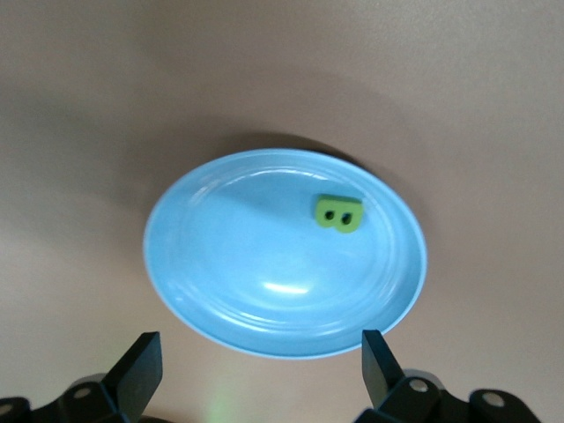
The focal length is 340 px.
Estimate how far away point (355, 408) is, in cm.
38.9
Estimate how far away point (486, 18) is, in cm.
16.9
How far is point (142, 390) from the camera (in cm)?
12.8
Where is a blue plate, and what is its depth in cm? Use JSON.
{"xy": [270, 284], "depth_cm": 27.7}
